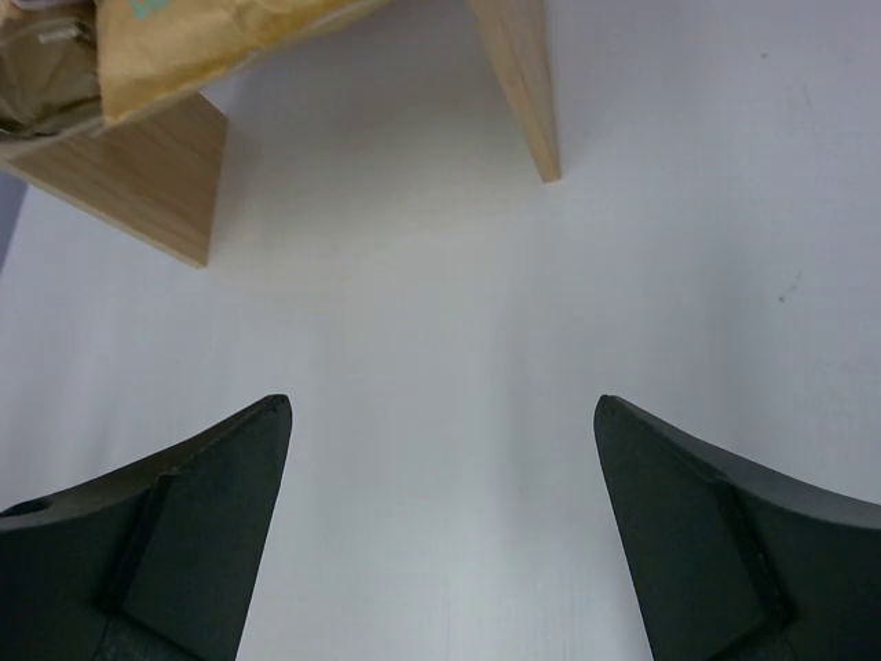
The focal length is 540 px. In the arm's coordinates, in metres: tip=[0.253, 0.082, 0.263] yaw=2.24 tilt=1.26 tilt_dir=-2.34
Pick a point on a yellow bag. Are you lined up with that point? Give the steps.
Yellow bag: pixel (163, 48)
Where the gripper would land if it went straight down: (592, 484)
Gap right in the picture ≈ -0.145 m
Gap up in the picture ≈ 0.192 m
Picture right, in the arm's axes = (cos(yaw), sin(yaw)) = (cos(2.24), sin(2.24)) = (-0.620, 0.784)
Picture up, in the arm's axes = (-sin(yaw), cos(yaw)) = (-0.784, -0.620)
Move = gap right * picture right + gap up * picture up = -0.145 * (-0.620, 0.784) + 0.192 * (-0.784, -0.620) = (-0.061, -0.233) m
New position = tip + move = (0.253, 0.082) + (-0.061, -0.233) = (0.192, -0.151) m
Length of the move = sqrt((-0.061)^2 + (-0.233)^2) = 0.241 m
Lined up (within 0.02 m)? 0.241 >= 0.02, so no
